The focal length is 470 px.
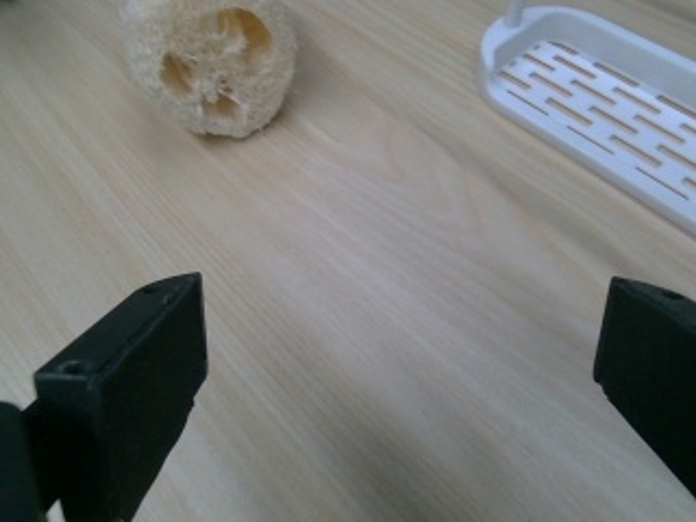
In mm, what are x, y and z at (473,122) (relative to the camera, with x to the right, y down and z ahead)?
(54, -60, 203)

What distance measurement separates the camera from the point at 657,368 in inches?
3.03

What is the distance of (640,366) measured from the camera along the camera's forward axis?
3.18 inches

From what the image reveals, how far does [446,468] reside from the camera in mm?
132

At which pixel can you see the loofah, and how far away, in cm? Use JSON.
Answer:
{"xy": [209, 66], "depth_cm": 17.9}

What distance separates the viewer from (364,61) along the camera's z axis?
0.749 feet

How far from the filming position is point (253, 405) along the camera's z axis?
0.475 ft

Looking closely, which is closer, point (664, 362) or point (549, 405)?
point (664, 362)

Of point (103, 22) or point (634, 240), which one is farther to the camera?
point (103, 22)

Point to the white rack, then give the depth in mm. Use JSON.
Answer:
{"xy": [657, 120], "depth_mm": 197}

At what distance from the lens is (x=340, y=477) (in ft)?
0.435

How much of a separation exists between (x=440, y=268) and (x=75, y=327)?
5.01 inches

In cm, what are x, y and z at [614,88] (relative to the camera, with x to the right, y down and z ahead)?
(11.9, -7.7, 20.8)

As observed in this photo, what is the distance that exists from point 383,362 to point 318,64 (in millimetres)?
153

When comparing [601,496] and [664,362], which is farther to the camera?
[601,496]

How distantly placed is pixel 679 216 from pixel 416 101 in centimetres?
11.4

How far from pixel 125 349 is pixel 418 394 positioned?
0.098 meters

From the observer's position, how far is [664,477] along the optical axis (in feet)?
0.421

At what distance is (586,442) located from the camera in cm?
13.4
